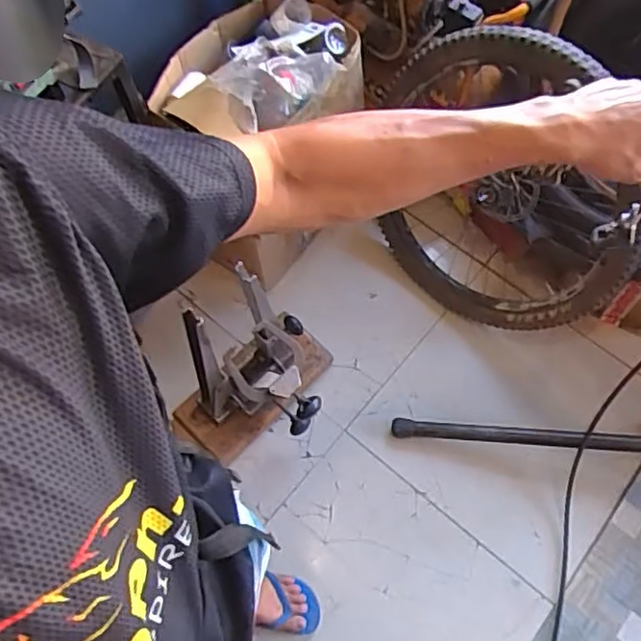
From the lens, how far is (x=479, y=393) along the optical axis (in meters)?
1.46

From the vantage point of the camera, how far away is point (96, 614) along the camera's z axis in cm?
29.0

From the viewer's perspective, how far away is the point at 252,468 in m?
1.41

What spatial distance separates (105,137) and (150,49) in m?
1.14

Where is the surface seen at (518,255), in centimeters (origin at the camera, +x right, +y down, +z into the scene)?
(51.2, -16.9, 157.5)

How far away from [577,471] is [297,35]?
1134 millimetres

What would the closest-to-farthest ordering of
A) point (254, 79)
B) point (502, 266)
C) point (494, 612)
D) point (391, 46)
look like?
point (254, 79), point (494, 612), point (391, 46), point (502, 266)

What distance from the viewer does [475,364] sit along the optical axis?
1.49 m

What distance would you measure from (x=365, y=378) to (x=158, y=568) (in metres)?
1.16

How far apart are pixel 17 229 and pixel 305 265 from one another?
4.573 feet

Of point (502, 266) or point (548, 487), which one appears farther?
point (502, 266)

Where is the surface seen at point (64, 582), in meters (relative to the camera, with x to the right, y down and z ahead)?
(-0.108, 0.111, 0.267)

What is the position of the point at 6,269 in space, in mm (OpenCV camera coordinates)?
(-119, -19, 238)

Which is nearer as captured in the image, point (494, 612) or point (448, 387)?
point (494, 612)

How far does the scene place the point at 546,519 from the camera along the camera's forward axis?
137.0cm

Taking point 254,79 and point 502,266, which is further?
point 502,266

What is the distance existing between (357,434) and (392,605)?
37.1 cm

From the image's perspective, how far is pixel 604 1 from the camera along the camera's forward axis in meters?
1.21

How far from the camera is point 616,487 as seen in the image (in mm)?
1378

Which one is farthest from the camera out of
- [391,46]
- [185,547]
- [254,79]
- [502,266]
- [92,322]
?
[502,266]

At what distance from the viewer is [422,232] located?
63.40 inches

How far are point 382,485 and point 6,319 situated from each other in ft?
4.12

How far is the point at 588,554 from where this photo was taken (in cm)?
133.5
